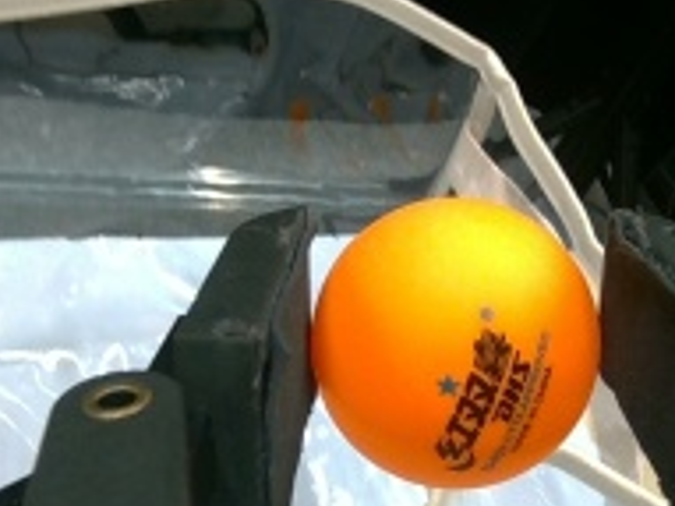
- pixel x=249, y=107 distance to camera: 35.4 centimetres
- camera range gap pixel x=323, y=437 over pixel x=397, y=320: 33.2 centimetres
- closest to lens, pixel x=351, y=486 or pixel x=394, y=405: Pixel x=394, y=405
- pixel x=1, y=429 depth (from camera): 36.6 centimetres
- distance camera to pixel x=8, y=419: 37.0 centimetres
